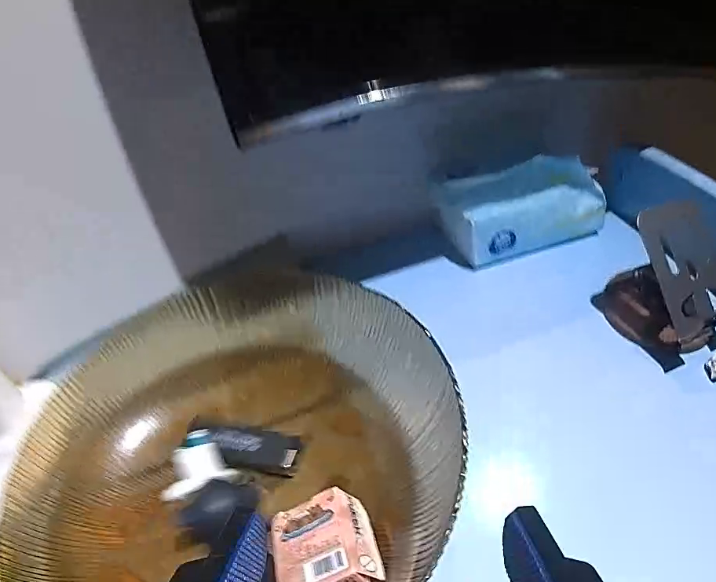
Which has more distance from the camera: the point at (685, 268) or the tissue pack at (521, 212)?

tissue pack

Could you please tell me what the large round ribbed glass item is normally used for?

Holding or serving things

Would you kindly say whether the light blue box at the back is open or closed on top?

Open

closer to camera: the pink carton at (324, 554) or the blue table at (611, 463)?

pink carton

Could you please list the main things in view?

Glass bowl, pink carton, light blue box, small black and white items, dark brown object, metal piece, gripper fingers

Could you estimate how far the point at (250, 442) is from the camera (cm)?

28.2

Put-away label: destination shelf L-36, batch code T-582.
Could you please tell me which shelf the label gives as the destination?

L-36

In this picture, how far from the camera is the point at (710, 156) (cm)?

52.9

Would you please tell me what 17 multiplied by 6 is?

102

